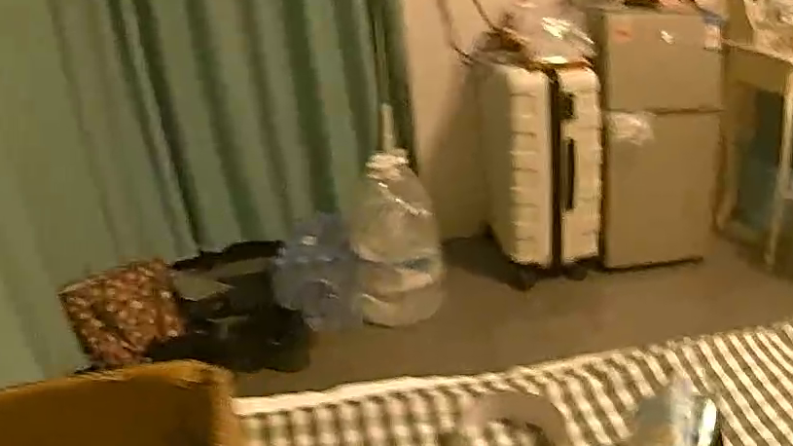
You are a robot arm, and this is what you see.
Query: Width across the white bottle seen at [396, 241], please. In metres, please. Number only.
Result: 0.22
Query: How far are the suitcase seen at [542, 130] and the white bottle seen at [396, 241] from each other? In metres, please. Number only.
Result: 0.48
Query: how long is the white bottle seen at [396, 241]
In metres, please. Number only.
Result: 0.46
